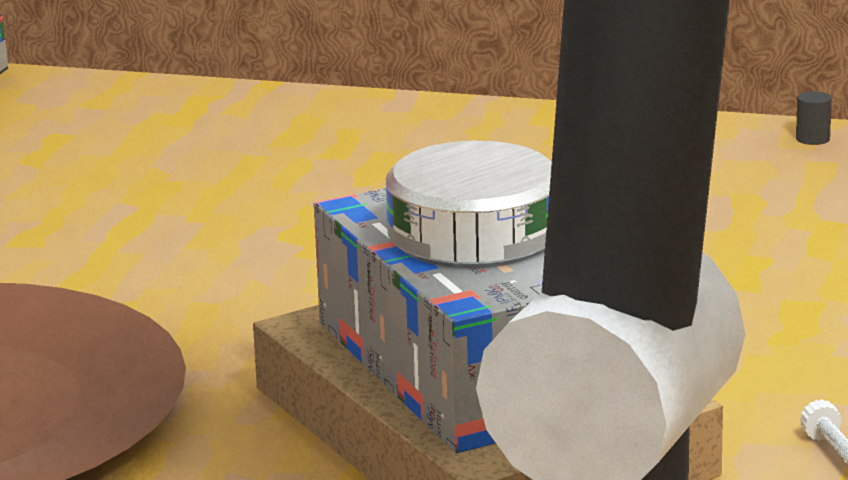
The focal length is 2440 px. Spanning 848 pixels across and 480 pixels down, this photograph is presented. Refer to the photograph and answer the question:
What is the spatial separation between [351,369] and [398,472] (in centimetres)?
7.5

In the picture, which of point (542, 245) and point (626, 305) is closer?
point (626, 305)

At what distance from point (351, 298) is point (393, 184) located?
0.076m

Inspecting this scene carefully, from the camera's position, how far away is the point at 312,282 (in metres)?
1.407

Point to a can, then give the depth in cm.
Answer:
(469, 203), 114.1 cm

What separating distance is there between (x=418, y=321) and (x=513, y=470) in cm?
8.4

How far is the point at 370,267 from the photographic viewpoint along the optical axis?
46.53 inches

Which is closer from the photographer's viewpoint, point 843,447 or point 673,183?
point 673,183

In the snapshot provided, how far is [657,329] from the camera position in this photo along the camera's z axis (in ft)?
3.090

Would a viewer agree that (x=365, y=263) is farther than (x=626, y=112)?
Yes

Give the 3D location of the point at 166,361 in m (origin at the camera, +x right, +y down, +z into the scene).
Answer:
(-0.136, 0.064, 1.284)

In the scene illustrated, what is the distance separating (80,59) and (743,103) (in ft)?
1.939

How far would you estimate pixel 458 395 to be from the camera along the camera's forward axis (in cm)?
111.9

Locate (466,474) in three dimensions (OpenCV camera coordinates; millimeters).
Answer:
(19, 107, 1112)

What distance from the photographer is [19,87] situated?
172.9 cm

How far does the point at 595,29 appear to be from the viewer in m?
0.896

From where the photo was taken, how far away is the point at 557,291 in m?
0.951

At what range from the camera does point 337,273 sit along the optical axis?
1225 mm
